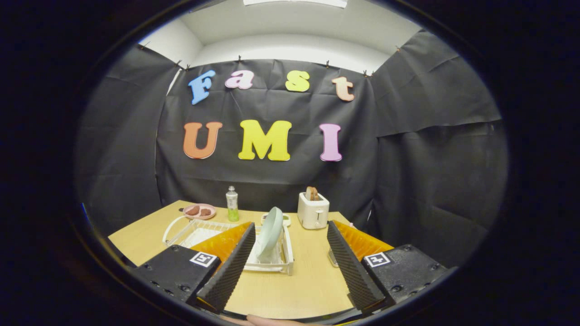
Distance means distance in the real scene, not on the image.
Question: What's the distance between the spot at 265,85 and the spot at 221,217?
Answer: 107.0 cm.

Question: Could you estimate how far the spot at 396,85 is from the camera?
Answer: 65.2 cm.

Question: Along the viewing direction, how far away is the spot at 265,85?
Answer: 91.7 cm.

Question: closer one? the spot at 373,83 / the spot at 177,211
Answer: The spot at 177,211.

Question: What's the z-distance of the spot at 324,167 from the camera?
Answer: 99.0 cm.

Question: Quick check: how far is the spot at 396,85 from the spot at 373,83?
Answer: 34.0 cm.

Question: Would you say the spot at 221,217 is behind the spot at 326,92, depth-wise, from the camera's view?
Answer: No.

